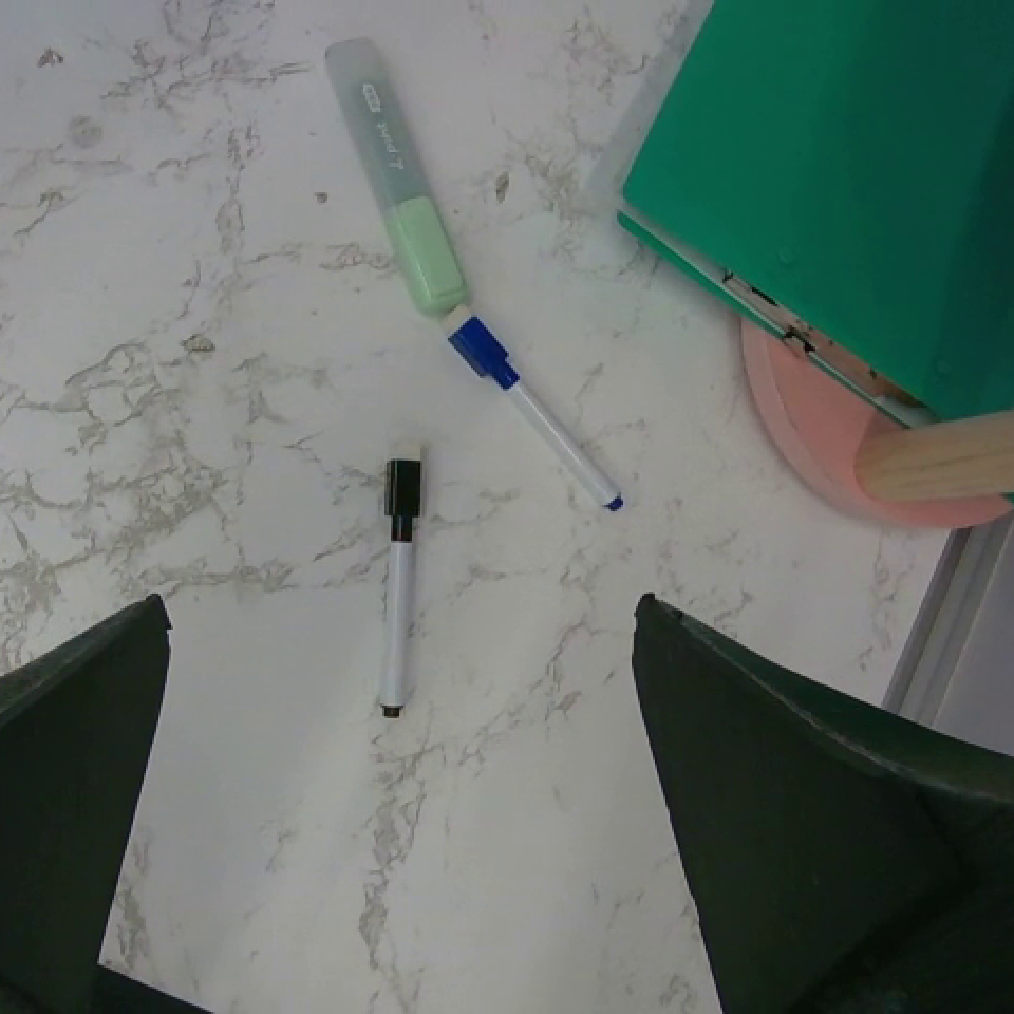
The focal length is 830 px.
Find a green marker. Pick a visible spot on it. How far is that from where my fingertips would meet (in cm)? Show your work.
Where the fingertips would meet: at (397, 624), depth ≈ 14.9 cm
Green marker: at (358, 72), depth ≈ 34.7 cm
Forward = object depth - fingertip depth = 34.7 - 14.9 = 19.8 cm
Right of the fingertips ≈ -1.9 cm
Down from the fingertips ≈ -20.5 cm
Total distance = sqrt(forward^2 + right^2 + down^2) = sqrt(19.8^2 + (-1.9)^2 + (-20.5)^2) = 28.6 cm
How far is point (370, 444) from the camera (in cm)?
34.6
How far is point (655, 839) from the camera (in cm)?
36.3
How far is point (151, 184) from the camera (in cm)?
33.3
